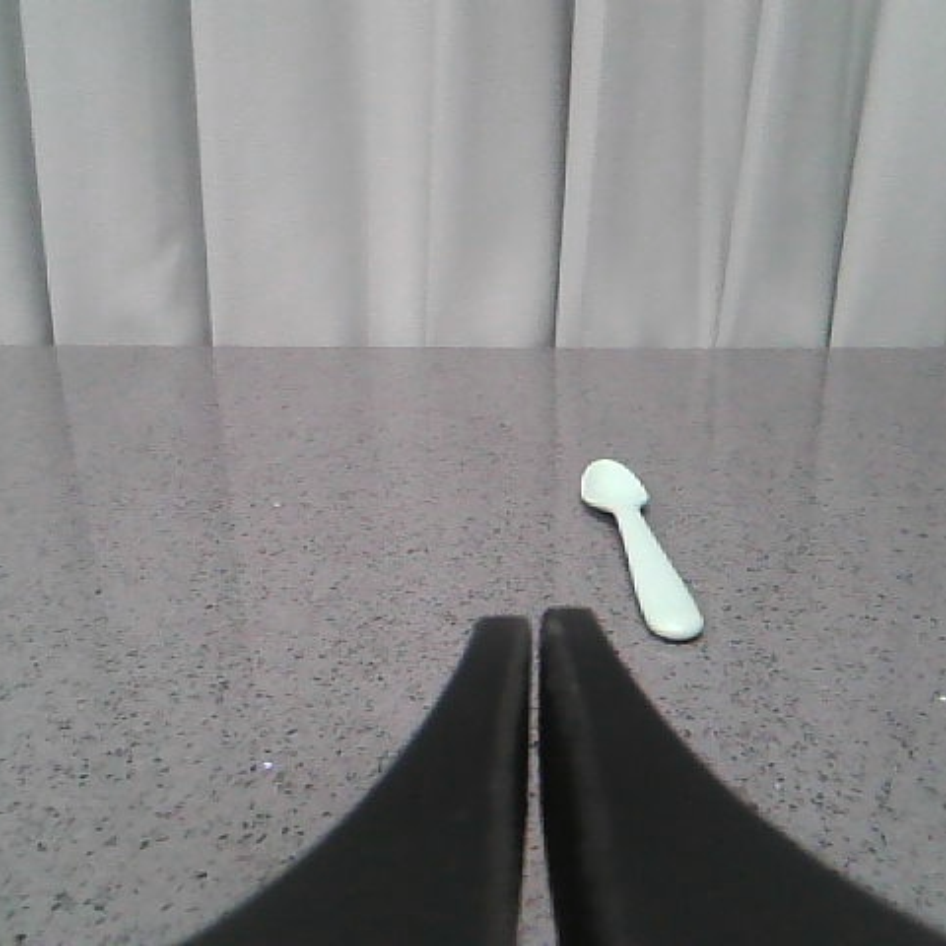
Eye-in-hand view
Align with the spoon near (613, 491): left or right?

right

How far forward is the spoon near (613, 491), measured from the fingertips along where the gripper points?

approx. 33.4 centimeters

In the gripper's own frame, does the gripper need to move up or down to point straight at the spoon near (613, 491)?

down

